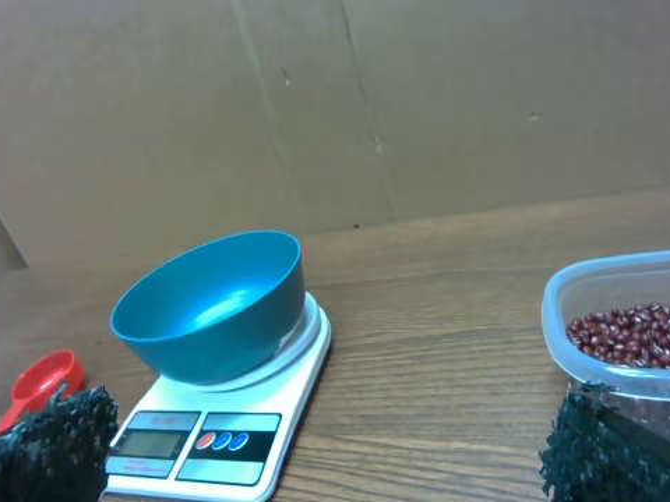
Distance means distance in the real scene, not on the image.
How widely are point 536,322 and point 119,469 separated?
350mm

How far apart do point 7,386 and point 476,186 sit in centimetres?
61.9

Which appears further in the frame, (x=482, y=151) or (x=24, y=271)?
(x=24, y=271)

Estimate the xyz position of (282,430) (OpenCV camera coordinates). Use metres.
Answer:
(-0.037, 0.128, 0.323)

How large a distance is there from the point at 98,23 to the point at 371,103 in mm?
399

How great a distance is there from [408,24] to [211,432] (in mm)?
467

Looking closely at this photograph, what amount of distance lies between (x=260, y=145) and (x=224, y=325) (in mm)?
387

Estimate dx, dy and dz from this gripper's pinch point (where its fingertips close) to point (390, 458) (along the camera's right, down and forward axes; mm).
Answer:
(36, 104, 207)

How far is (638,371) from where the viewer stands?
21.8cm

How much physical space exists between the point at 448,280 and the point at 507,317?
0.089m

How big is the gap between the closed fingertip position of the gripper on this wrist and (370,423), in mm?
257

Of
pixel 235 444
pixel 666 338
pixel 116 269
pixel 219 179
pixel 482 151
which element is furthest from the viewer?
pixel 116 269

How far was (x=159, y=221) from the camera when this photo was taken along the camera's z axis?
0.776 metres

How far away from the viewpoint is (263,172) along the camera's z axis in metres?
0.668

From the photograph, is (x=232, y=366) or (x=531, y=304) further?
(x=531, y=304)

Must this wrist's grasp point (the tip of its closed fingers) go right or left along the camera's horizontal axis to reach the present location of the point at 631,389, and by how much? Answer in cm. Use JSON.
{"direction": "right", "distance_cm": 14.4}

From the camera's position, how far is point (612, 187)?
538mm

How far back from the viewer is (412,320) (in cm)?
43.2

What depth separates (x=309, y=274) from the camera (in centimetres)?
57.6

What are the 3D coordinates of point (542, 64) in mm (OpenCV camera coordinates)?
(229, -206, 496)

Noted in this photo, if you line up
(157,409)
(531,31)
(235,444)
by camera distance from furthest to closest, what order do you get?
(531,31), (157,409), (235,444)

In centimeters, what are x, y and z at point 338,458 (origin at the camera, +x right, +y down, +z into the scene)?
(0.2, 14.3, 31.4)

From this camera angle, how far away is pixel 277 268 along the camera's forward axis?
1.457 ft

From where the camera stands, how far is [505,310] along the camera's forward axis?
404mm

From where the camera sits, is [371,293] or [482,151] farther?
[482,151]

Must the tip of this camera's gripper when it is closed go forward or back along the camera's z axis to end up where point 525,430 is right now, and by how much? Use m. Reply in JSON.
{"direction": "forward", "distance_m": 0.197}

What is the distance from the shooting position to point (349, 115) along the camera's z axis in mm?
587
